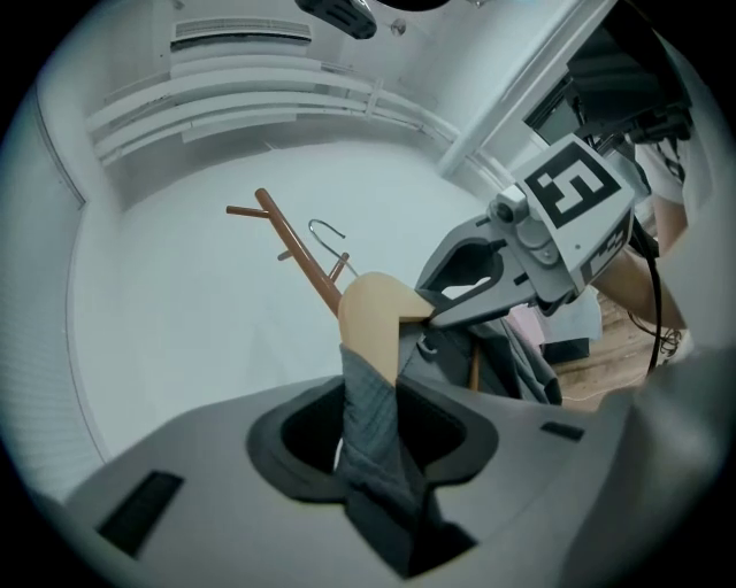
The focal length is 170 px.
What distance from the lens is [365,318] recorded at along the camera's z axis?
10.5 centimetres

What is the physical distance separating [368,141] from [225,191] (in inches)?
53.59

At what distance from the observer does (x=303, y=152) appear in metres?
1.02

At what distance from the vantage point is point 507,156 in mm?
1216

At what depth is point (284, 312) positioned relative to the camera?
1.974 ft

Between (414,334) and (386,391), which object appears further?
(414,334)

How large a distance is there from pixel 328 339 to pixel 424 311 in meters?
0.54

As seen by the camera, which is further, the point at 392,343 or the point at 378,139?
the point at 378,139

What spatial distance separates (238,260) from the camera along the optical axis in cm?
61.8

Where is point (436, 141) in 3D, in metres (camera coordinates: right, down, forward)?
(0.763, -1.719, 1.529)

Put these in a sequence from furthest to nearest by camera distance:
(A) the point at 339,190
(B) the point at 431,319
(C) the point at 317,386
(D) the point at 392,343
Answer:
(A) the point at 339,190 → (B) the point at 431,319 → (D) the point at 392,343 → (C) the point at 317,386

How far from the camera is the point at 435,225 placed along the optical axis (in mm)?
1111

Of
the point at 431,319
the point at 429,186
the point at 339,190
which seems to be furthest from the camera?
the point at 429,186

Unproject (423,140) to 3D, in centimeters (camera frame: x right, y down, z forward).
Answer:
(65.7, -183.4, 164.2)

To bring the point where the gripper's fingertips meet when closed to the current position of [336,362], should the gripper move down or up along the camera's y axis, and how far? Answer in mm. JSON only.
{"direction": "down", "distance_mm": 198}

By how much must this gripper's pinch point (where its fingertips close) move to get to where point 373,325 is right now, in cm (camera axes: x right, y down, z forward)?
(-0.6, -3.3, -0.5)

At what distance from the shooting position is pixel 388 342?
0.10 metres

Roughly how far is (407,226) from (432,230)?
204 millimetres

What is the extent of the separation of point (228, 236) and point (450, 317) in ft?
2.99

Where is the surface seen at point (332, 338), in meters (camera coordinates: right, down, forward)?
(-0.134, 0.170, 0.624)

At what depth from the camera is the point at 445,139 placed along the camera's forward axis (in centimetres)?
142.3

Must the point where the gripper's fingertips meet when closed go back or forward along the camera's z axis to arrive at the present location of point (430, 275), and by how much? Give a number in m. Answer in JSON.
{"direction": "forward", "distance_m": 0.052}

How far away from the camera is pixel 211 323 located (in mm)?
498

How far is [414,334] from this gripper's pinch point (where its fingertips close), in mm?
40

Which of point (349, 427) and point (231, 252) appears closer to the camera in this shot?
point (349, 427)

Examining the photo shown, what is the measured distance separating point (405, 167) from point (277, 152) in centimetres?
106.5

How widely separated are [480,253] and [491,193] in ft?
6.68
